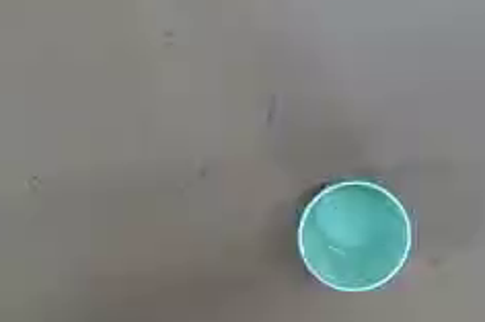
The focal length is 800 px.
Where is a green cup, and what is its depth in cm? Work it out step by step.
Location: (354, 228)
Edge pixels: (299, 235), (412, 235)
Span in pixels = 412 - 299 = 113 px
True span ≈ 8.3 cm
Depth = focal length · true span / span in pixels = 800 · 8.3 / 113 = 58.8 cm
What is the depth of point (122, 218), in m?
0.630
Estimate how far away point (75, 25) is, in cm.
62.1
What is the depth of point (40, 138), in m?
0.627
